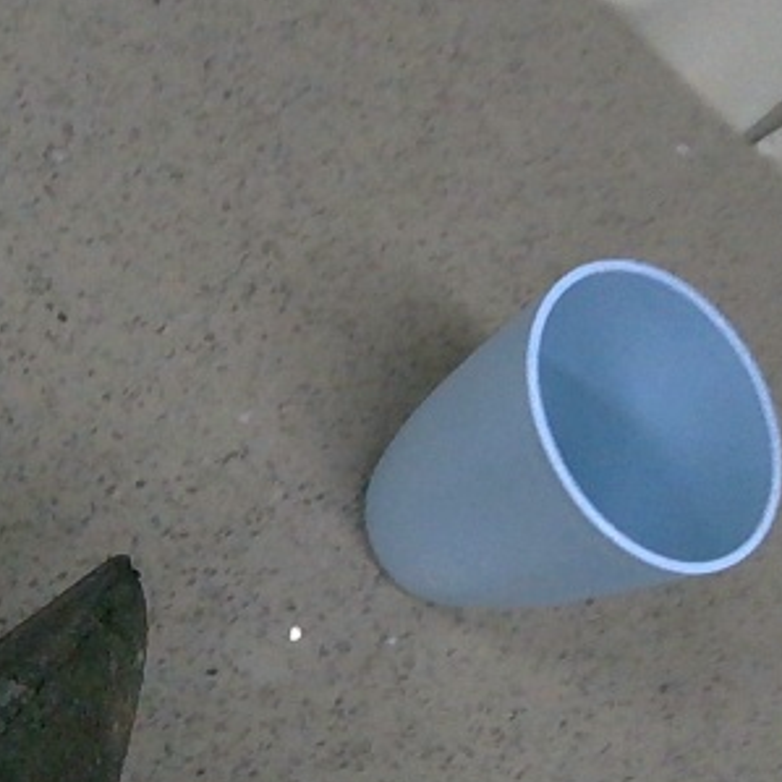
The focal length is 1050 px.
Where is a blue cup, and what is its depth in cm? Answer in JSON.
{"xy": [597, 456], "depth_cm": 30.7}
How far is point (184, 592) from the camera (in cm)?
27.5
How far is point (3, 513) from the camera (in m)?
0.256
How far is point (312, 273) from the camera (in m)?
0.335
